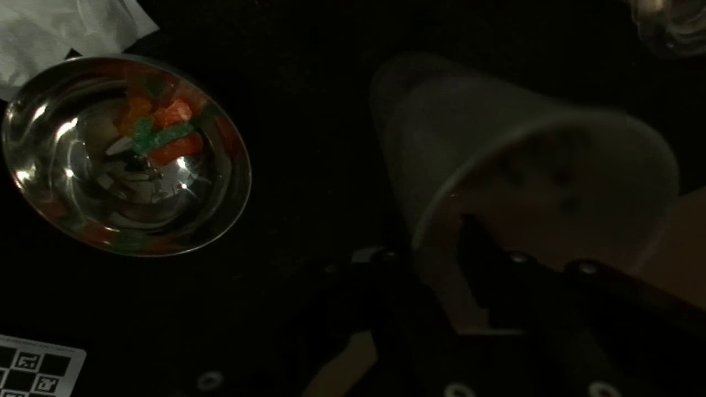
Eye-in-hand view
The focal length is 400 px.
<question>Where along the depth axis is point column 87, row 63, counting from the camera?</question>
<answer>19.6 centimeters.</answer>
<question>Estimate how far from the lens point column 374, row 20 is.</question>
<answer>25.6 centimeters.</answer>
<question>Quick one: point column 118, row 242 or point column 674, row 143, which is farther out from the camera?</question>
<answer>Point column 674, row 143.</answer>
